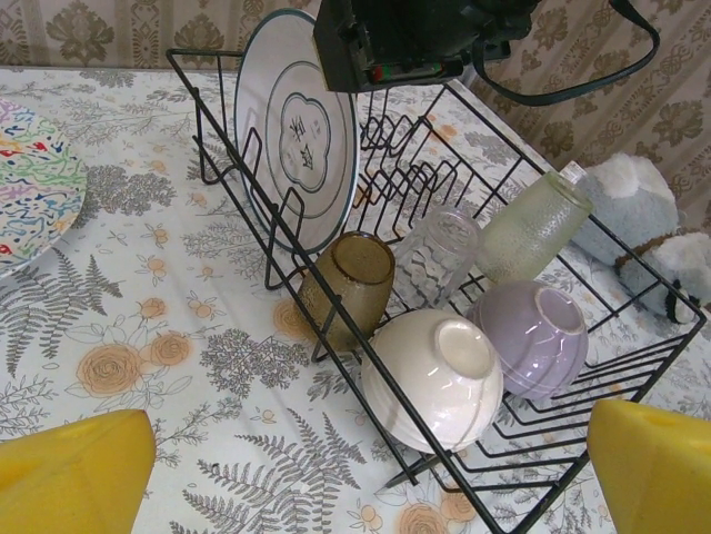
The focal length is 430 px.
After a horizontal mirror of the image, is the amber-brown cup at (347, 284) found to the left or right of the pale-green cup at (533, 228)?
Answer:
Right
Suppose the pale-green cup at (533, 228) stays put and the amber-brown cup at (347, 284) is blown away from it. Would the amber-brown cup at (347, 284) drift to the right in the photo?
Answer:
No
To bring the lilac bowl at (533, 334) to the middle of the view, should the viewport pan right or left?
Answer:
Right
